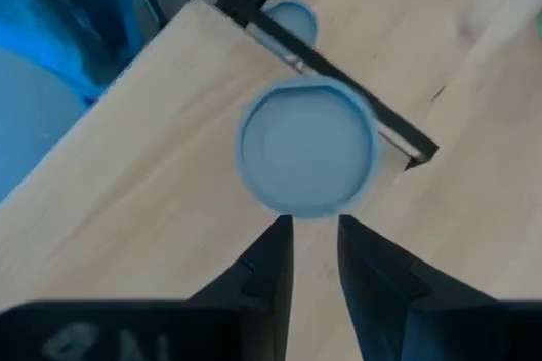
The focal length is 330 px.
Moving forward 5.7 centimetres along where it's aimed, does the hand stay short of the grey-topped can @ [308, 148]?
No.

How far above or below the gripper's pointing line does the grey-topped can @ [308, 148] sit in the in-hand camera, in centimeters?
Up by 1.7 centimetres.

